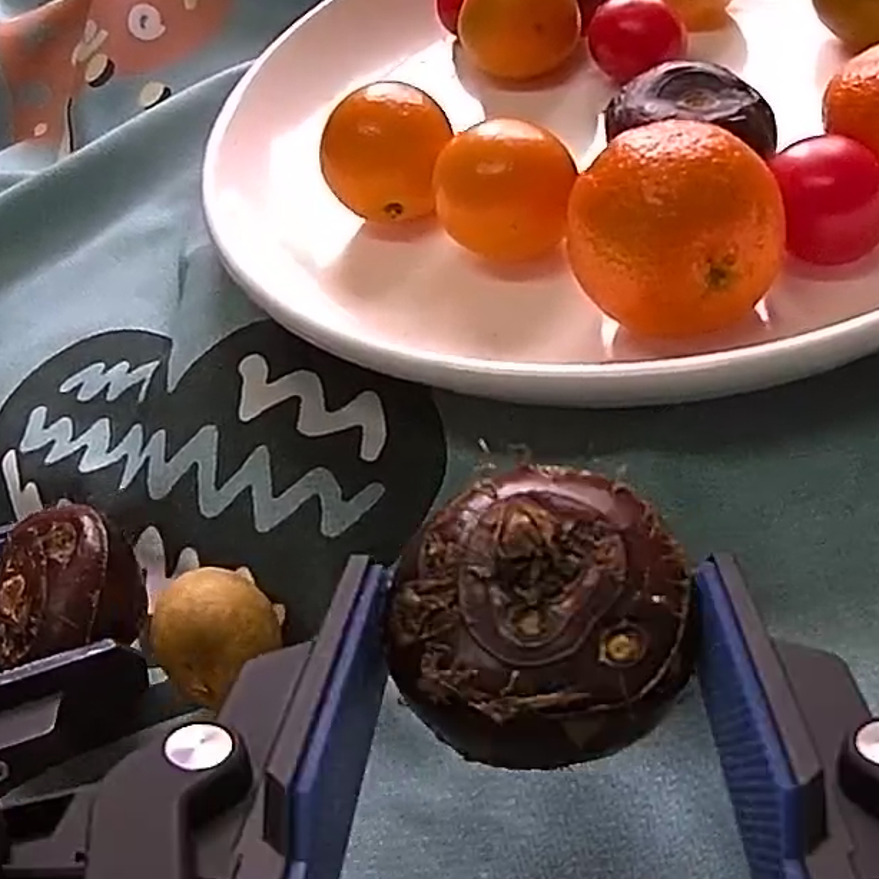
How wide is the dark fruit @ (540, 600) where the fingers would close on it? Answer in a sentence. I'd say 1.5 in.
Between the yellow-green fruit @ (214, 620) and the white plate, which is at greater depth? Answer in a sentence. That's the white plate.
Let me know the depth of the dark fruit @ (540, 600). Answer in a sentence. It's 4.3 in away.
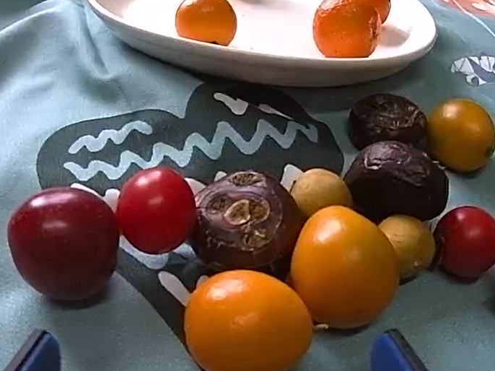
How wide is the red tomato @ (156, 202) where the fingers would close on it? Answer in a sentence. I'd say 1.1 in.
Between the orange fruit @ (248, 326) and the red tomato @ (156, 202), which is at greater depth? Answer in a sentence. That's the red tomato.
